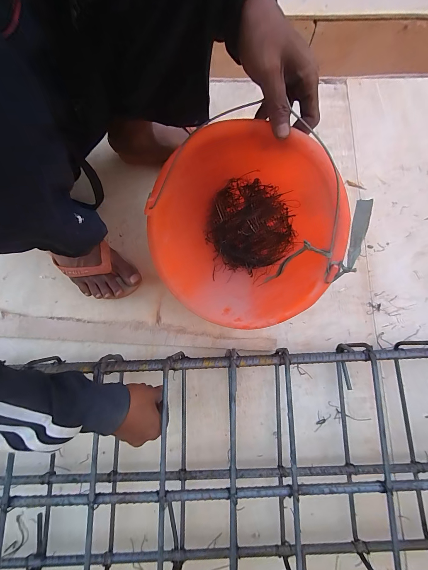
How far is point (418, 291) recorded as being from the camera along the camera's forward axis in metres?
0.491

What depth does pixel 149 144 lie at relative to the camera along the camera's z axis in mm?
468

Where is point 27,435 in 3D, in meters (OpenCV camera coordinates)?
(-0.175, 0.141, 0.250)

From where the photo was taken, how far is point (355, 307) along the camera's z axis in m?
0.491

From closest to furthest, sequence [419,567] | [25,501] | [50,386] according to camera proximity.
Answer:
1. [50,386]
2. [25,501]
3. [419,567]

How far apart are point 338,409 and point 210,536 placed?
0.281 m

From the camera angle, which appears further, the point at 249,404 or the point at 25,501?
the point at 249,404

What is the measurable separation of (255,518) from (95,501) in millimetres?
255

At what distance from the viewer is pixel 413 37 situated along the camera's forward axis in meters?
0.605

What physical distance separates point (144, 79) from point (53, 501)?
0.516 meters

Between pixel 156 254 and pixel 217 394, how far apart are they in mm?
257

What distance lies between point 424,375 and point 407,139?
47.3 cm

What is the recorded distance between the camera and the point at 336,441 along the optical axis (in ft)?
1.418

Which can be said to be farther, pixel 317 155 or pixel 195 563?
pixel 195 563

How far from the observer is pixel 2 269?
1.589 feet

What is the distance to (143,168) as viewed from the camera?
1.721ft

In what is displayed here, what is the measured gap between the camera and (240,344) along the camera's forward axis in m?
0.458

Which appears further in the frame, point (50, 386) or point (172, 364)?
point (172, 364)

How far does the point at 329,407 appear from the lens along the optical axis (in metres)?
0.449

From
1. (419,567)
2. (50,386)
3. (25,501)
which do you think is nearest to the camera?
(50,386)

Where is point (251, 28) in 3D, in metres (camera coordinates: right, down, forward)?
(0.033, -0.222, 0.231)

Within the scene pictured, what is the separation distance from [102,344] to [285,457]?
0.352 meters

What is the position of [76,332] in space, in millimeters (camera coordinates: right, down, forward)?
(-241, 82, 465)
